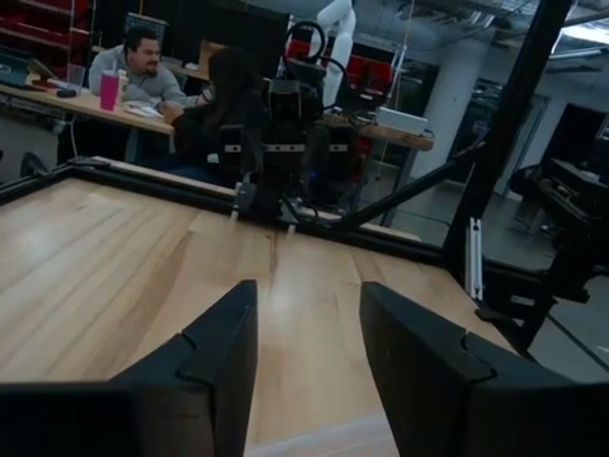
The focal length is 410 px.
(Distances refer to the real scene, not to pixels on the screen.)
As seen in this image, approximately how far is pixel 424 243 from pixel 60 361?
72.5 cm

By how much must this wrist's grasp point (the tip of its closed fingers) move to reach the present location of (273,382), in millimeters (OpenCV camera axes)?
(-29, 114, 246)

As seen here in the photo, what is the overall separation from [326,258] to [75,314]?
1.411 feet

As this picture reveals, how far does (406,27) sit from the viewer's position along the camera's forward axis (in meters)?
4.963

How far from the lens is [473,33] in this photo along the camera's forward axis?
16.331 feet

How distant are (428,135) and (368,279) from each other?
7.431 ft

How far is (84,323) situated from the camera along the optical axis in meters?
0.358

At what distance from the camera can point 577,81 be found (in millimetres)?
5023

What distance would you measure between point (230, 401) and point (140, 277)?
439 mm

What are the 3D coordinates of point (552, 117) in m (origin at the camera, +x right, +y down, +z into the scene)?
(2.963, -1.332, 5.138)

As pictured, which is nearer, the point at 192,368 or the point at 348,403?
the point at 192,368

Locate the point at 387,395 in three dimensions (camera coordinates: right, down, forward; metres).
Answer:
(0.018, 0.036, 0.089)

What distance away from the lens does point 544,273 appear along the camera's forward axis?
810 mm

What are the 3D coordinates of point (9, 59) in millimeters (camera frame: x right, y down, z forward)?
(-1648, -949, 2161)

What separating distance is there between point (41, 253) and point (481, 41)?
559.1 centimetres

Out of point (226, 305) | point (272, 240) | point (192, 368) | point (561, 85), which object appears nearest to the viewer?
point (192, 368)

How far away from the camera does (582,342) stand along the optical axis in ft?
9.245

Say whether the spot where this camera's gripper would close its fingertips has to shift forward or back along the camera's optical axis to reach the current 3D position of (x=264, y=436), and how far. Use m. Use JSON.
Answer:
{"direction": "forward", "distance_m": 0.191}

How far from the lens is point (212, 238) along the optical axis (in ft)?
2.159

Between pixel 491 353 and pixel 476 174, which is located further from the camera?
pixel 476 174

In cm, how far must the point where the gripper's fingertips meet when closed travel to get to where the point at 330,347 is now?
34.1

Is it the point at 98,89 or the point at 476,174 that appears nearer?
the point at 476,174

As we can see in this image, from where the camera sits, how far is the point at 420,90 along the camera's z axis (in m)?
5.142

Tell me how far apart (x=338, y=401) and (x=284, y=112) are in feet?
1.271

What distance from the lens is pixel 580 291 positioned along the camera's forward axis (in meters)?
0.787

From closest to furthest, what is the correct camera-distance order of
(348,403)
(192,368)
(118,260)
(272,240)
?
(192,368) < (348,403) < (118,260) < (272,240)

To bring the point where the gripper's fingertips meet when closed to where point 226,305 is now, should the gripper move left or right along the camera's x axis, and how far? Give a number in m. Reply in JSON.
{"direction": "left", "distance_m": 0.019}
